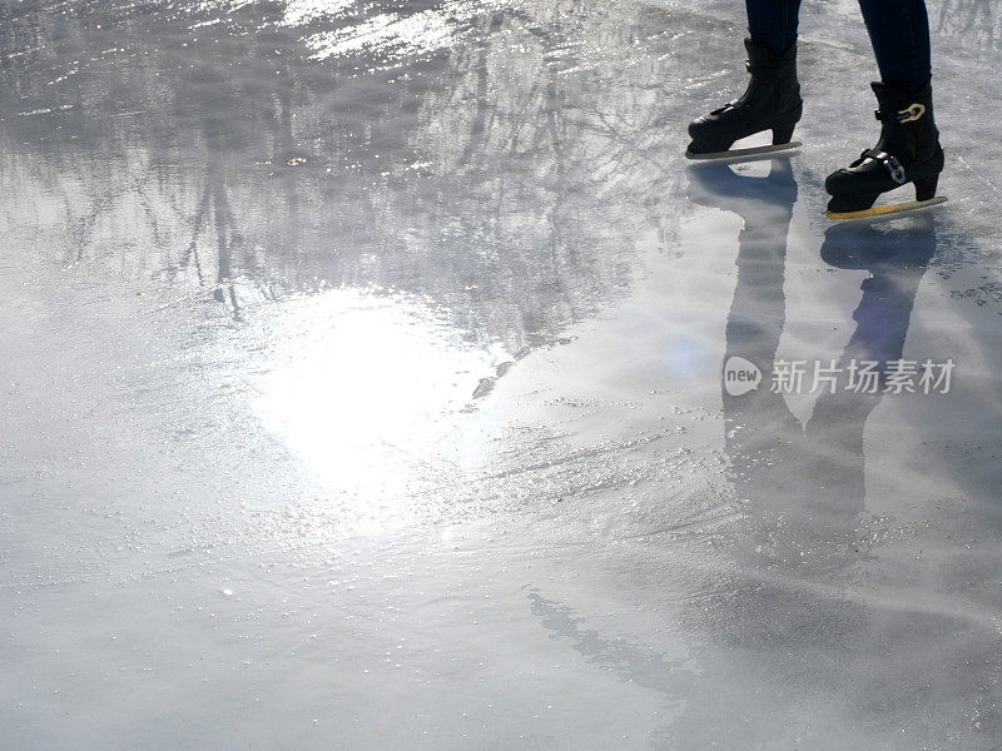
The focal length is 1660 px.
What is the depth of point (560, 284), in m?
3.509
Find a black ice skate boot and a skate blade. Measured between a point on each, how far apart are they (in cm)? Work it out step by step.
Black ice skate boot: at (892, 159), depth ≈ 375.5 cm
Skate blade: at (887, 209), depth ≈ 380.3 cm
Difference in the image plane ≈ 10.8 cm
Depth difference = 380.3 − 375.5 = 4.8 cm
Distance = √(difference in the image plane² + depth difference²) = √(10.8² + 4.8²) = 11.8 cm
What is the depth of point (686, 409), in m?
3.053
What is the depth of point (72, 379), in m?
3.193
